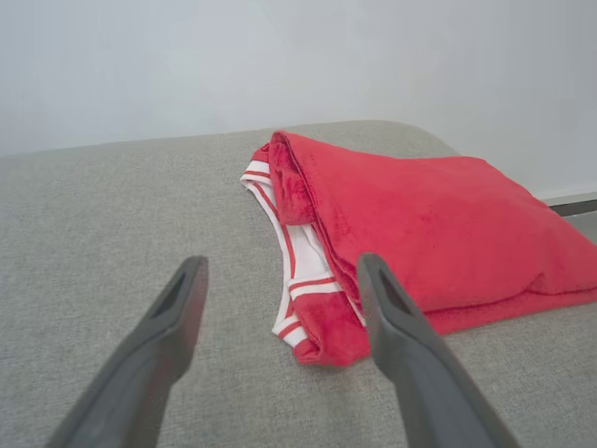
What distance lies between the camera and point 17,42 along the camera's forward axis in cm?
45.8

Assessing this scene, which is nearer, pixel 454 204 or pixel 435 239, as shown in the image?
pixel 435 239

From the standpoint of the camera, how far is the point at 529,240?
0.720 feet

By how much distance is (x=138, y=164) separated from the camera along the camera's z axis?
13.36 inches

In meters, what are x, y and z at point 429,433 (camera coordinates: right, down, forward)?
(0.024, 0.038, 0.064)

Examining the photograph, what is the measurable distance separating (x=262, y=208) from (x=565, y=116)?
707mm

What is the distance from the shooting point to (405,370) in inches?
3.04

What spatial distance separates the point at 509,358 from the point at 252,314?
0.446 ft

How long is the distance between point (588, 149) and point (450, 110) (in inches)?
14.28

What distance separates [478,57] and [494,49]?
2.8 cm

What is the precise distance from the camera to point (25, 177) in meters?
0.311

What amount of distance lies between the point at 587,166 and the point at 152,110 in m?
0.857

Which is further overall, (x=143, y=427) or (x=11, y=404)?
(x=11, y=404)

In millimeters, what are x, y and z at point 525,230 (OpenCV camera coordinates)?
(136, 4, 225)

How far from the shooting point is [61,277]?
214mm

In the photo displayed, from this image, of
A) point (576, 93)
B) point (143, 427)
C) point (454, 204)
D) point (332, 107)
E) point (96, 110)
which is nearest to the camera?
point (143, 427)

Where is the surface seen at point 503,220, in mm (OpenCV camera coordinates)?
(124, -2, 228)

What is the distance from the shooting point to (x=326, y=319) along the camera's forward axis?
18.2 cm

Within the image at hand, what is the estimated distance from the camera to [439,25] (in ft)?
1.859

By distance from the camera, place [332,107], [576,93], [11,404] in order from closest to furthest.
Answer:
[11,404], [332,107], [576,93]

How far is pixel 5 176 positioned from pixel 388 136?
0.371m

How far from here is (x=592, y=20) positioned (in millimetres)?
613

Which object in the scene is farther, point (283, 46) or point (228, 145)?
point (283, 46)
